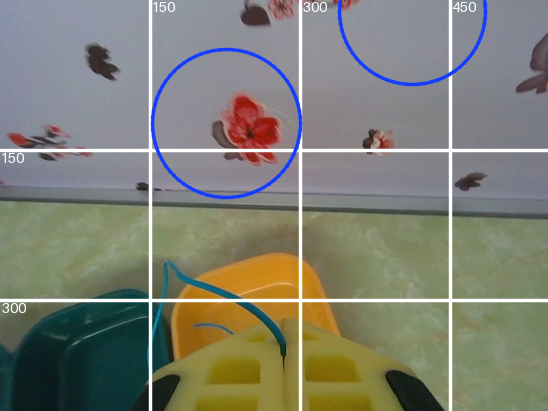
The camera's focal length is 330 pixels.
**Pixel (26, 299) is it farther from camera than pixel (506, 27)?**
yes

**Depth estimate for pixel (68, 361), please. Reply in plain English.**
I'd estimate 0.402 meters.

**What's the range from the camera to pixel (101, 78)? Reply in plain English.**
Approximately 0.363 meters.

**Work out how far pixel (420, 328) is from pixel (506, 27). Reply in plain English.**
It's about 0.305 meters.

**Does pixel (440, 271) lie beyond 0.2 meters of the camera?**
yes

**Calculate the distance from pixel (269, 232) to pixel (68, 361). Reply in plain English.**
Best guess: 0.294 meters.

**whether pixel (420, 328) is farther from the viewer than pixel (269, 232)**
no

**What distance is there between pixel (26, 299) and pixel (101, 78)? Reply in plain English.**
roughly 0.328 meters

